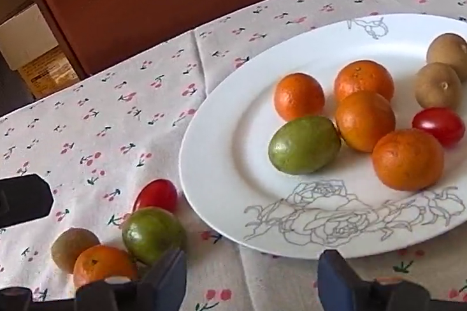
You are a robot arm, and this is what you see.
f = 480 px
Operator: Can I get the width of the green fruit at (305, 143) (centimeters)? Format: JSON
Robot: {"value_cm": 3.7}
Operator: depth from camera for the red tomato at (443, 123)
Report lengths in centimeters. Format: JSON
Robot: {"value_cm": 20.7}
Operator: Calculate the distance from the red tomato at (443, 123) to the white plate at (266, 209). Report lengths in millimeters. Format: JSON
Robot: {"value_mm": 92}
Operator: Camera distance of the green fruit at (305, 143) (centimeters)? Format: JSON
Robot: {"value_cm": 23.0}
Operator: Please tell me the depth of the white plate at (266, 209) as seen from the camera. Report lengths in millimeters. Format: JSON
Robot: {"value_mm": 222}
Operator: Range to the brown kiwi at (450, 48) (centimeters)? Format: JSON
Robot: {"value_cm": 23.9}
